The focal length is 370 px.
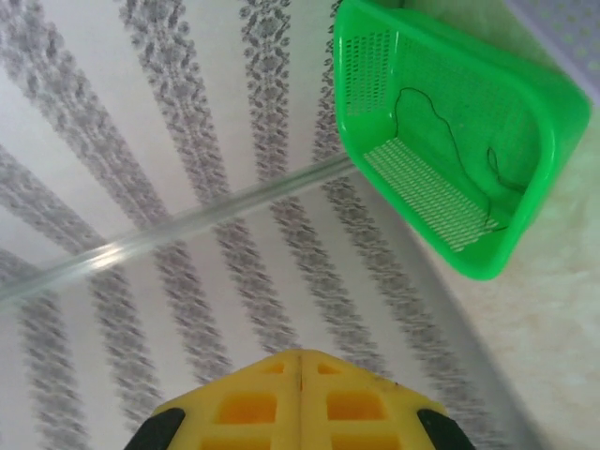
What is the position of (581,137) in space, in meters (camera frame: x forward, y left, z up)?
(0.356, -0.275, 0.089)

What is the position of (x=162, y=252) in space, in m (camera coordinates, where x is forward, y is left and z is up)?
(0.781, 0.292, -0.050)

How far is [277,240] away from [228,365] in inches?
10.74

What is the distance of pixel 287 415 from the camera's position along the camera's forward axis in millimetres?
62

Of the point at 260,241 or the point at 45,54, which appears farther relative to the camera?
the point at 260,241

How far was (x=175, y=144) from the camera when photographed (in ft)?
1.977

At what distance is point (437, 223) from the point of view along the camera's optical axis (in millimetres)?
526

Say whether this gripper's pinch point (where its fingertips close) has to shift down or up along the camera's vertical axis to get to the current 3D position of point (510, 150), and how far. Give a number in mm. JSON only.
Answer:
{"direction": "up", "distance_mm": 131}

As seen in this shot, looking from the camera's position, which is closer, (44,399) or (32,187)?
(32,187)

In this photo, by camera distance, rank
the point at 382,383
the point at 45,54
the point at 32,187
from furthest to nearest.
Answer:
the point at 32,187
the point at 45,54
the point at 382,383

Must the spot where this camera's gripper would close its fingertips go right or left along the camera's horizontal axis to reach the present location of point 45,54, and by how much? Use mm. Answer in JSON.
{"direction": "left", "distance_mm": 277}

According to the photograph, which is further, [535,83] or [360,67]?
[360,67]

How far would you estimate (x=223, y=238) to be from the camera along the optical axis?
2.635 ft

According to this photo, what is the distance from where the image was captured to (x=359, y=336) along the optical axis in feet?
2.414

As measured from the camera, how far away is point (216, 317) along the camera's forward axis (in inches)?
28.94

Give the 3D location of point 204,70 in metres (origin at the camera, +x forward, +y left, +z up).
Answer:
(0.505, 0.131, 0.218)

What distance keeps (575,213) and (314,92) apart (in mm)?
430

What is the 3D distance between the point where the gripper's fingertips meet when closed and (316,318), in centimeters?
66.9

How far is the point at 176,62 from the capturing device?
0.474 metres

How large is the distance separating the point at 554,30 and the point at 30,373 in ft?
2.952

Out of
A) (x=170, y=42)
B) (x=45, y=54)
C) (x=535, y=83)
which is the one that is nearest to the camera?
(x=535, y=83)

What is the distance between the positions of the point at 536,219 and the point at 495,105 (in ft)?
0.495

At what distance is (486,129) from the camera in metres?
0.469

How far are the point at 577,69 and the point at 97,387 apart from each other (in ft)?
2.668

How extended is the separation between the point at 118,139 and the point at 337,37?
1.162 feet

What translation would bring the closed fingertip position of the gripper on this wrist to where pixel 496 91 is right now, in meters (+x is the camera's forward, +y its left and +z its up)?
(0.338, -0.231, 0.198)

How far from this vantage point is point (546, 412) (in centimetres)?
58.4
